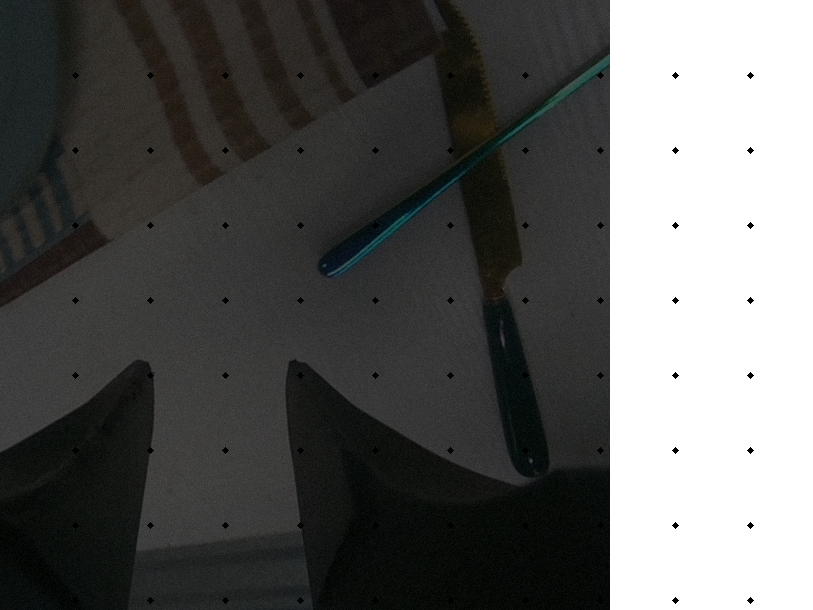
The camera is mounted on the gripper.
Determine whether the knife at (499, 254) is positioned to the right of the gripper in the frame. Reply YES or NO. YES
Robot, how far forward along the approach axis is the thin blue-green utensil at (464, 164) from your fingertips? It's 90 mm.
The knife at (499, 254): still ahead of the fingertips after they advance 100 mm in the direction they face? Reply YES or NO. NO
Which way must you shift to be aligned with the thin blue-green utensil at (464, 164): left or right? I'm going with right.
